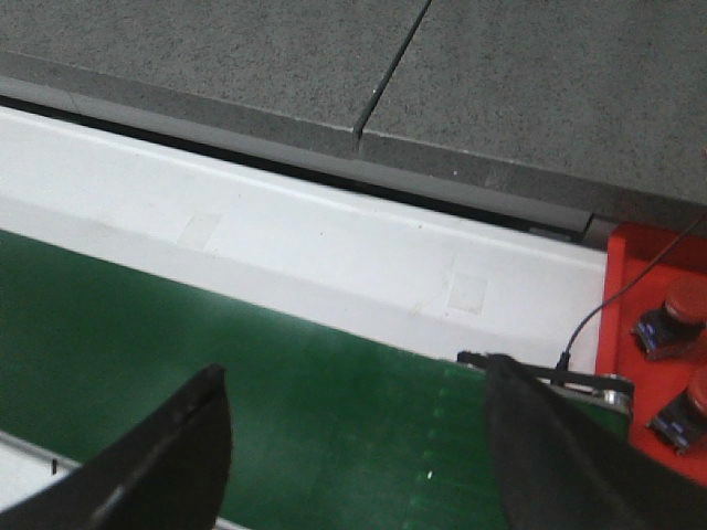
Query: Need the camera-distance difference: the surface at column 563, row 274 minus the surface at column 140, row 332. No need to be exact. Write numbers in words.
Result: four inches
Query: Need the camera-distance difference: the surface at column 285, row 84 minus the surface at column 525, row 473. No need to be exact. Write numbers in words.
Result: eighteen inches
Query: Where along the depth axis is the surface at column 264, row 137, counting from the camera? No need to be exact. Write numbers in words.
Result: twenty-two inches
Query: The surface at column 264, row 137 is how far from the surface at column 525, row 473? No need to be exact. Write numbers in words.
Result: twenty inches
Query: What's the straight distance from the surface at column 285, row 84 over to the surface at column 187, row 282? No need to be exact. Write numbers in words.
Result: eight inches
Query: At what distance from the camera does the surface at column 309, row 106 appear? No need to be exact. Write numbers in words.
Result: twenty inches
